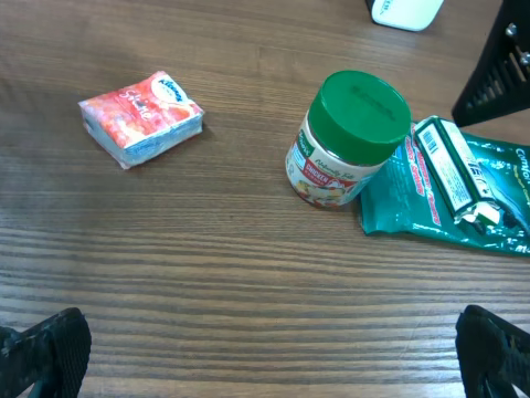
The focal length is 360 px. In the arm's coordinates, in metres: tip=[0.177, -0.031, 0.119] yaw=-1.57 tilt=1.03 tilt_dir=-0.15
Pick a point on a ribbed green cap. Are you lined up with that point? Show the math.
Ribbed green cap: pixel (360, 114)
Where the gripper would land if lowered vertically: (214, 376)
Gap right in the image ~ 0.071 m
Gap up in the image ~ 0.147 m
Image right, in the arm's axes = (cos(yaw), sin(yaw)) = (cos(-1.57), sin(-1.57)) = (0.001, -1.000)
Image up, in the arm's axes = (-sin(yaw), cos(yaw)) = (1.000, 0.001)
Move = gap right * image right + gap up * image up = 0.071 * (0.001, -1.000) + 0.147 * (1.000, 0.001) = (0.147, -0.071) m
New position = tip + move = (0.177, -0.031) + (0.147, -0.071) = (0.324, -0.102) m
Distance to move = sqrt(0.147**2 + (-0.071)**2) = 0.163 m
Lined up (within 0.02 m)? 0.163 >= 0.02, so no
